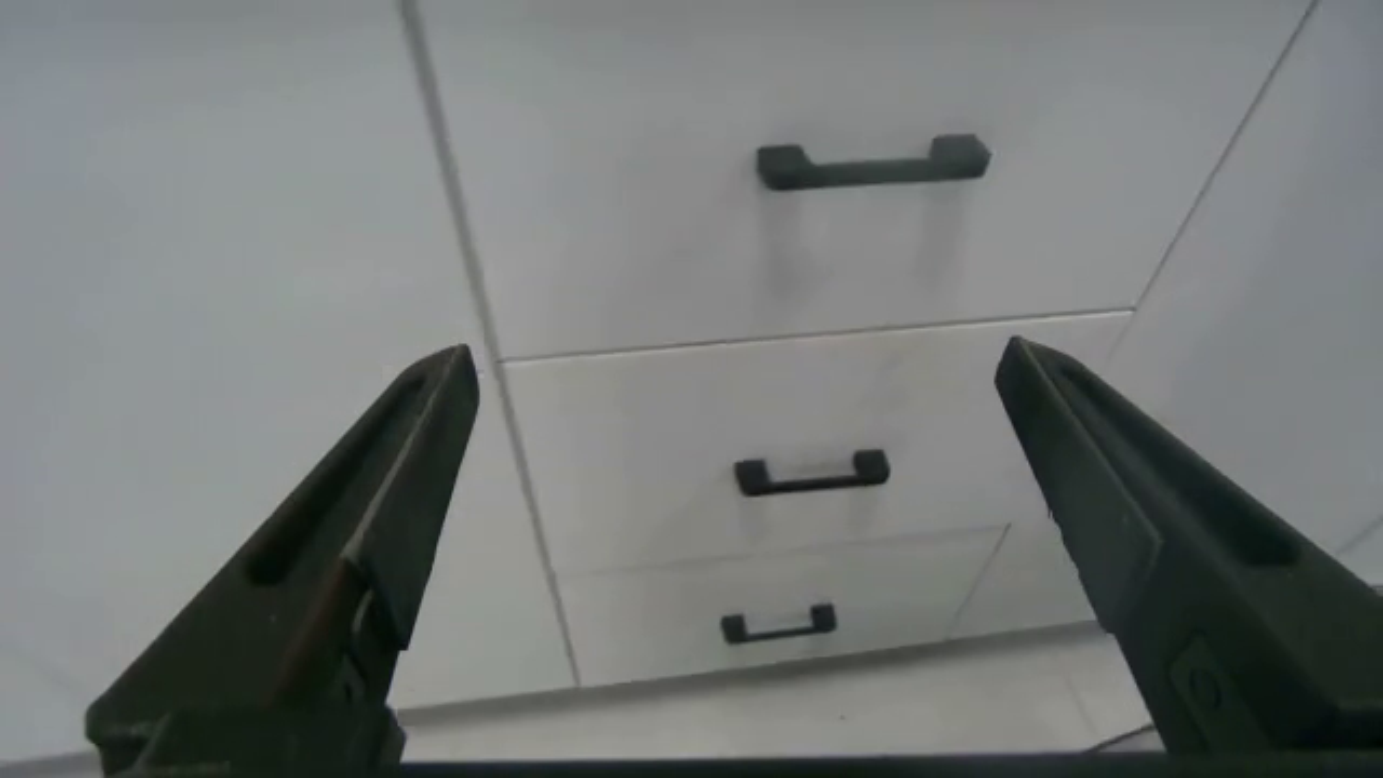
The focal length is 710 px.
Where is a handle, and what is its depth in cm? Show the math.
Location: (958, 158)
Edges: (757, 170), (990, 155)
Apparent size = sqrt((990 - 757)^2 + (170 - 155)^2) = 233 px
Actual size ≈ 11.3 cm
Depth = focal length * actual size / apparent size = 710 * 11.3 / 233 = 34.4 cm
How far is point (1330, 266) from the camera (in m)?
0.448
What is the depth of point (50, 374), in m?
0.352
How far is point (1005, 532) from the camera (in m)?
0.614
